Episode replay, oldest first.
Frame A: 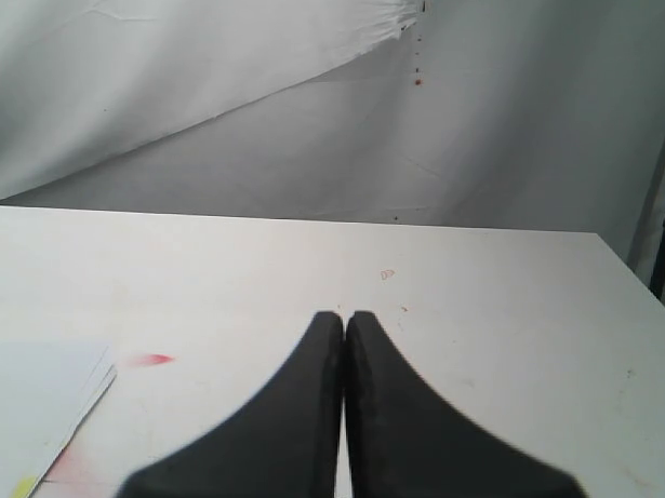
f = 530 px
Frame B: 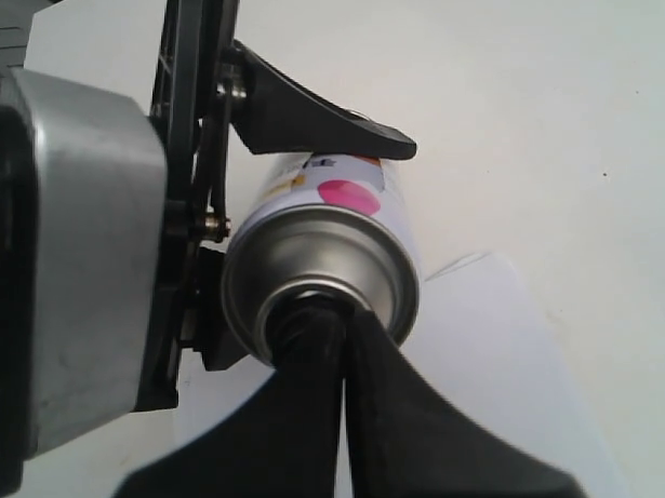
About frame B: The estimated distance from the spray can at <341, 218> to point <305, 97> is 5.4cm.
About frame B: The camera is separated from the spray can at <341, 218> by 14.0cm.
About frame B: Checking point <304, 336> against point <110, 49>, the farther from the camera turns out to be point <110, 49>.
